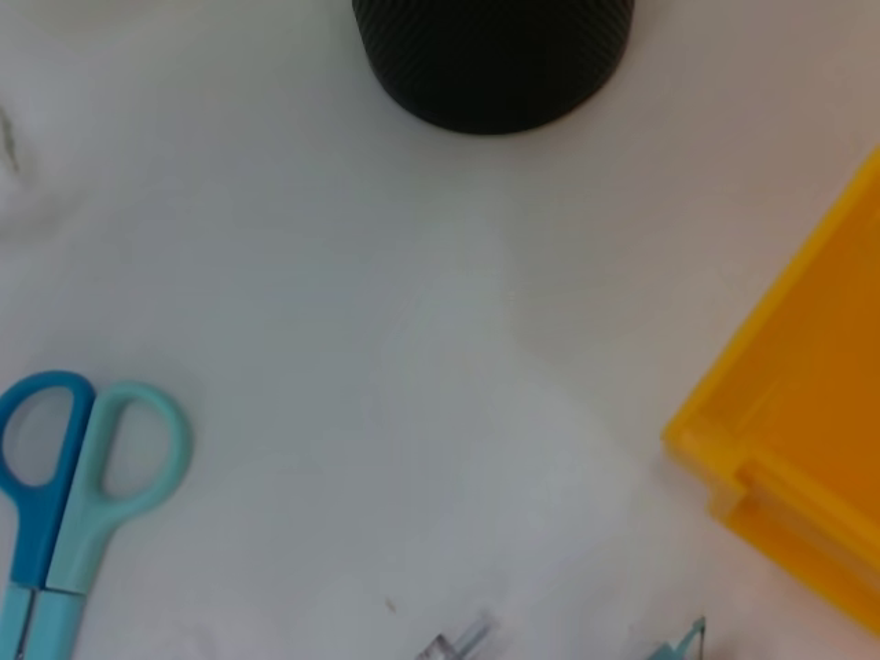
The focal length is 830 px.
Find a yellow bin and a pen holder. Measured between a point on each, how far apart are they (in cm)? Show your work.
Yellow bin: pixel (811, 455), depth ≈ 20.2 cm
Pen holder: pixel (495, 57), depth ≈ 20.7 cm
Difference in the image plane ≈ 12.4 cm
Depth difference = 20.7 - 20.2 = 0.5 cm
Straight-line distance = √(difference in the image plane² + depth difference²) = √(12.4² + 0.5²) = 12.4 cm
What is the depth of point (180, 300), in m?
0.231
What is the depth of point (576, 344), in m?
0.217
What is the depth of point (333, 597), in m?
0.203
